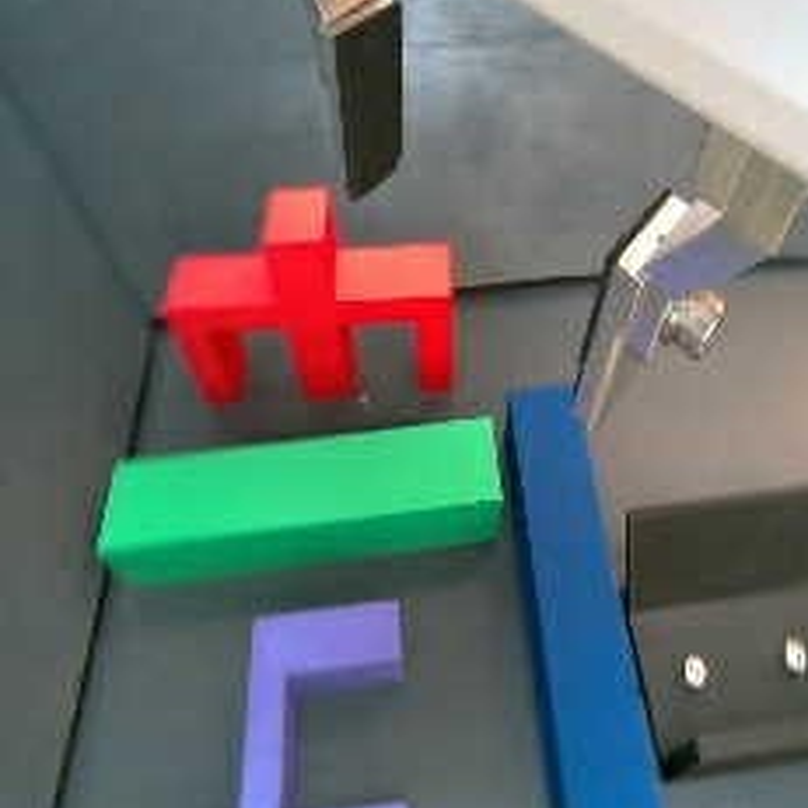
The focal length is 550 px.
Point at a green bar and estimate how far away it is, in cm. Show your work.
Position in the image: (274, 505)
Edge pixels: (103, 526), (499, 480)
Size in pixels = √((499 - 103)² + (526 - 480)²) = 399 px
Actual size ≈ 19.8 cm
Distance = focal length × actual size / size in pixels = 550 × 19.8 / 399 = 27.3 cm
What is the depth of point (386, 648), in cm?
24.8
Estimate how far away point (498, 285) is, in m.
0.387
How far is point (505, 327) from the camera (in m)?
0.370
